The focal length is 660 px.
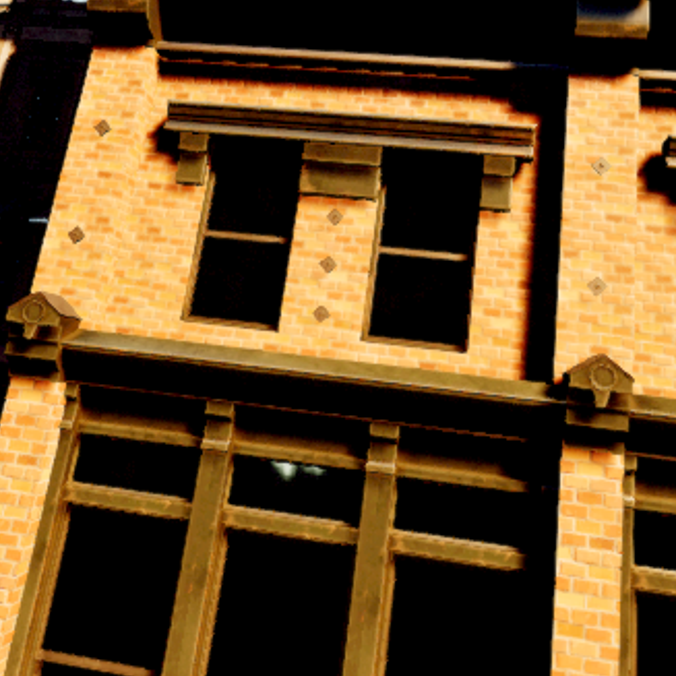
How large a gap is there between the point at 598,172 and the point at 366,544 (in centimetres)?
390

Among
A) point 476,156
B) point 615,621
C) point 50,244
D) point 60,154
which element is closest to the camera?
point 615,621

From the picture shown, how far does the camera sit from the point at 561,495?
566 centimetres

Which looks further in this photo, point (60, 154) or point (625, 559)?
point (60, 154)

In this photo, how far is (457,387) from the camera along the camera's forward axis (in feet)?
18.7

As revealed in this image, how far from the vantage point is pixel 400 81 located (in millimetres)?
6515

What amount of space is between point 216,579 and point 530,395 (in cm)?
317

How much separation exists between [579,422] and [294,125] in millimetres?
3853

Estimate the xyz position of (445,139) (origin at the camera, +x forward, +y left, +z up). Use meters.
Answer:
(6.22, -1.07, 1.97)

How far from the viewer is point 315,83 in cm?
667

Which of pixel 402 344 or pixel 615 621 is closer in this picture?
pixel 615 621

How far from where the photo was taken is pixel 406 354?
6288 millimetres

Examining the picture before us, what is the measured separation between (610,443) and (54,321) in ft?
16.2

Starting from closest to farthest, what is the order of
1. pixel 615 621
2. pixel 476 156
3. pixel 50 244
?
pixel 615 621 → pixel 476 156 → pixel 50 244

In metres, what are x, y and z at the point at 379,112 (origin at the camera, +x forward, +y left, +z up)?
(6.53, -0.43, 2.35)

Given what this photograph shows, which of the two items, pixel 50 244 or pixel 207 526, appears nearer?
pixel 207 526

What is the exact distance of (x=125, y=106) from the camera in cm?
673

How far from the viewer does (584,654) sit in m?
5.55

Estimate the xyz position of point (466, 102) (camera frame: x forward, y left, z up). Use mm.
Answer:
(6379, -1319, 2423)

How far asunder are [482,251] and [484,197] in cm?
53

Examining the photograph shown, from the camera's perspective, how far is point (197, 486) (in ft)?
20.8

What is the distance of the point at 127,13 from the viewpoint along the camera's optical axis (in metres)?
6.55

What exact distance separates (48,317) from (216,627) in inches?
121
